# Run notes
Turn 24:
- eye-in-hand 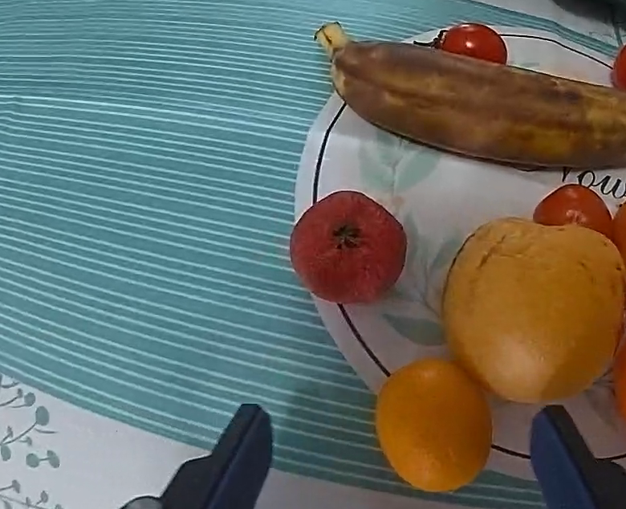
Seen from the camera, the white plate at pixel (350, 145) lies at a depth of 0.184 meters.
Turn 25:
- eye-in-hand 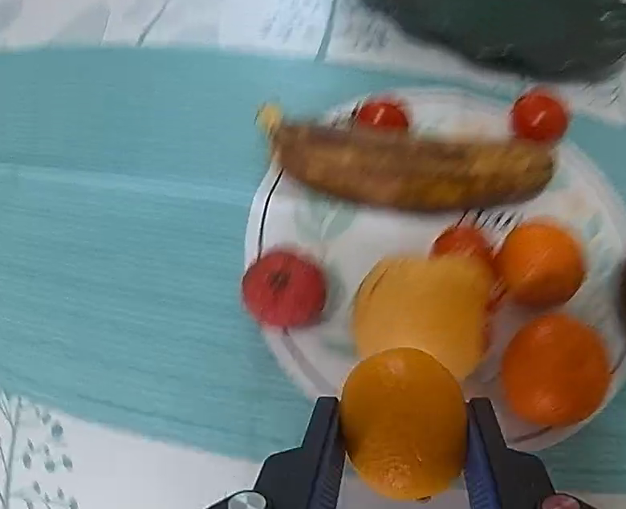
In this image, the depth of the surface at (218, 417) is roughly 0.190 meters.
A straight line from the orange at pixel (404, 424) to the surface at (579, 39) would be 0.336 meters long.
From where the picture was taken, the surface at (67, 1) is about 0.340 meters away.
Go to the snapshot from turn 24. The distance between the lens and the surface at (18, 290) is 0.165 meters.
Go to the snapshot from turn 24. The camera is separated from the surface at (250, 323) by 0.157 meters.
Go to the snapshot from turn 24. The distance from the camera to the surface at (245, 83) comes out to 0.199 meters.
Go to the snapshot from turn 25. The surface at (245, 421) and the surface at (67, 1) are 0.367 meters apart.
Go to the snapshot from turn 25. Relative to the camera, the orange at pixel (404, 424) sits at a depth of 0.097 meters.
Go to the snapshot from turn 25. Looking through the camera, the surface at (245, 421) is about 0.190 meters away.
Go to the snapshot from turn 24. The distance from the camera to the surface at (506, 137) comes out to 0.158 meters.
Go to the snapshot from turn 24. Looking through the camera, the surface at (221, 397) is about 0.148 meters away.
